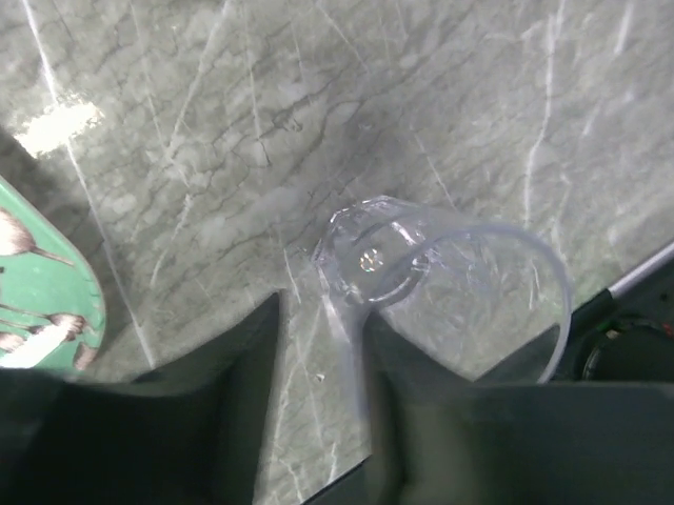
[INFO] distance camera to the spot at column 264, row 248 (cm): 19.8
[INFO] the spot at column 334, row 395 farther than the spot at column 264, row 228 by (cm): 4.3
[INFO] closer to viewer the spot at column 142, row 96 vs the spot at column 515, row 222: spot at column 142, row 96
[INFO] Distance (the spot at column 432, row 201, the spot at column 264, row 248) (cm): 9.0
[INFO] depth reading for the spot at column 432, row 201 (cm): 21.7
